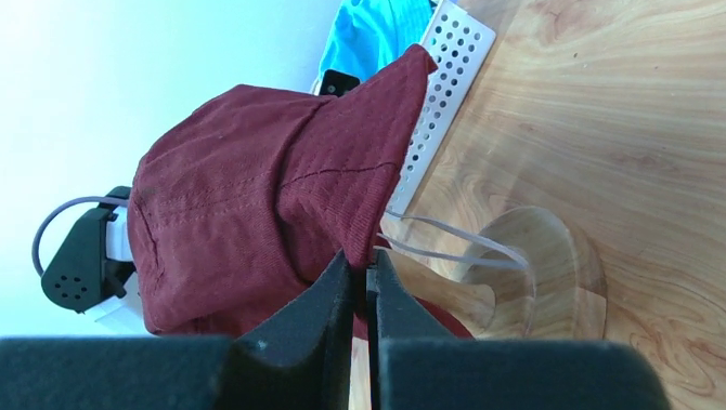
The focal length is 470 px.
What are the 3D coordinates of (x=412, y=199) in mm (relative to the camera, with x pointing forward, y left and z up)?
(609, -65, 7)

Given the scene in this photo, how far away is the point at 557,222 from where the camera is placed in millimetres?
274

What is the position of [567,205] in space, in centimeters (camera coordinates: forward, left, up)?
(30.5, -13.7, 0.0)

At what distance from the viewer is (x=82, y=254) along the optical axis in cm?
52.3

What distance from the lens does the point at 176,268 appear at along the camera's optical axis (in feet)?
0.616

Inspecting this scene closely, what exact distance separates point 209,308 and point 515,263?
0.185 meters

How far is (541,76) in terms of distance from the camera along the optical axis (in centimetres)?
41.1

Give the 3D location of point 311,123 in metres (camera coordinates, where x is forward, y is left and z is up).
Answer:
(0.186, 0.020, 0.032)

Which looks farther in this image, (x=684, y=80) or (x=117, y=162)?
(x=117, y=162)

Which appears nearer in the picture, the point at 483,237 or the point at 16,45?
the point at 483,237

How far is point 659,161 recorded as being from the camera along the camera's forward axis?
9.63 inches

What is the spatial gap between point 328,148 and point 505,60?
0.397m

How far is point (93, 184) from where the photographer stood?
0.871m

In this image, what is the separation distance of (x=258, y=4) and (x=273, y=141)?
2.364ft

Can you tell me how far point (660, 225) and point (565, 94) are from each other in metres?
0.165

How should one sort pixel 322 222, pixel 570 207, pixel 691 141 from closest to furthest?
pixel 322 222, pixel 691 141, pixel 570 207

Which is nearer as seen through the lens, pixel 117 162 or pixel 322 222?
pixel 322 222

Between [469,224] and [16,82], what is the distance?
32.17 inches

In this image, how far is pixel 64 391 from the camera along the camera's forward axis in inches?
1.29

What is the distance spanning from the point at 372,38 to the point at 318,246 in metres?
0.542

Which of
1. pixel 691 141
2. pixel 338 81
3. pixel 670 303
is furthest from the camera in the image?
pixel 338 81

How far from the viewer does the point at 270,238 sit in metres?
0.170

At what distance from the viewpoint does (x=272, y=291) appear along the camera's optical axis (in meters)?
0.180
